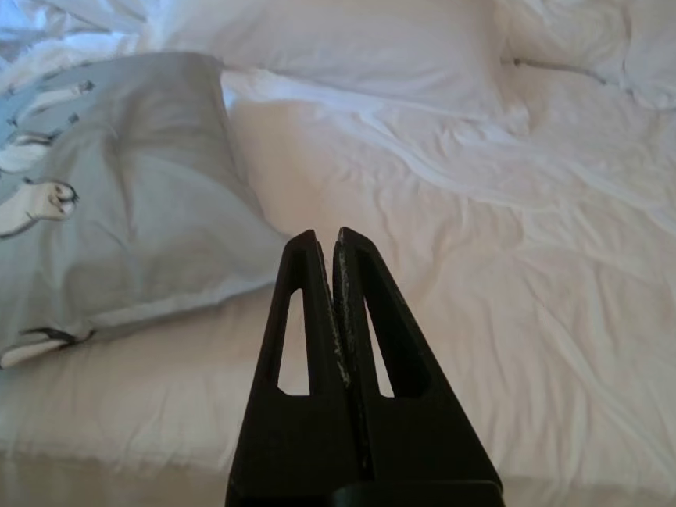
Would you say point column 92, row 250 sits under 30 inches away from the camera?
Yes.
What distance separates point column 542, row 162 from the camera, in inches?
Approx. 34.9 inches.
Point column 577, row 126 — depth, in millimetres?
Approx. 1019 millimetres.
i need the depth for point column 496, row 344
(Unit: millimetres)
Approx. 562 millimetres.
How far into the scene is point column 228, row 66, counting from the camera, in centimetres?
Approx. 104.2 centimetres.
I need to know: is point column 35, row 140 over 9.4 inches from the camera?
Yes.
